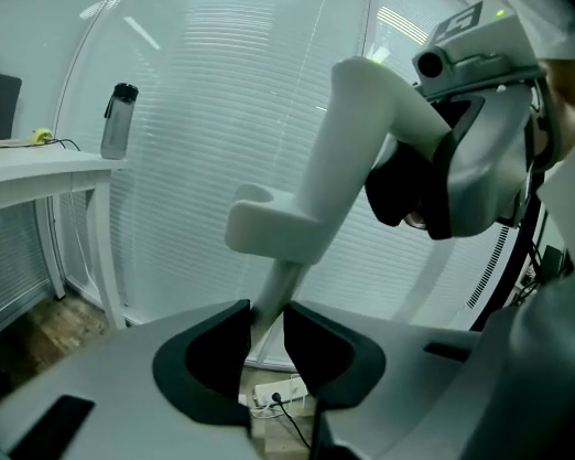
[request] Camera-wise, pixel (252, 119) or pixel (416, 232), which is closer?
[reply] Pixel (252, 119)
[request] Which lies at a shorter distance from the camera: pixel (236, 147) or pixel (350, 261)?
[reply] Pixel (236, 147)
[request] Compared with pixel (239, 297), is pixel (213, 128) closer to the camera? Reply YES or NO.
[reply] YES
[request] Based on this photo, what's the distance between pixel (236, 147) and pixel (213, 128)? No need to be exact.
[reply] 0.09 m
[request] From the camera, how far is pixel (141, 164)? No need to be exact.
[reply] 0.39 m
